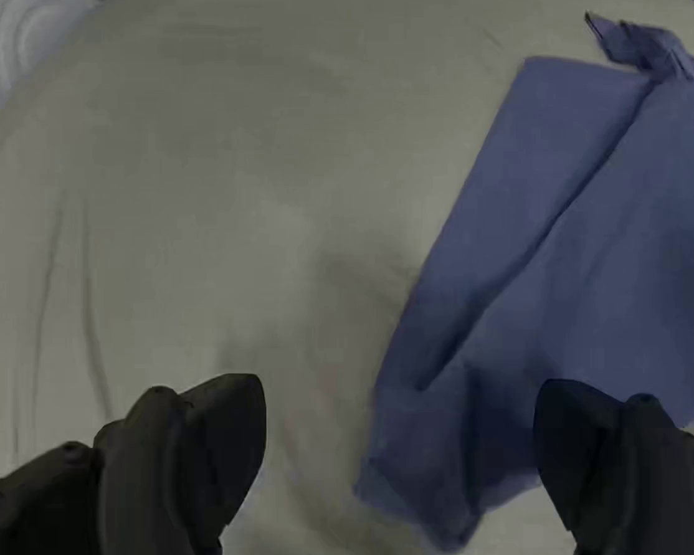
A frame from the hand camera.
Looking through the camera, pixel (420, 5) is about 0.319 metres away.
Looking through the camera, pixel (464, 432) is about 0.133 metres away.
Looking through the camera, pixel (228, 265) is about 0.184 metres away.
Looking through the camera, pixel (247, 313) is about 0.171 metres away.
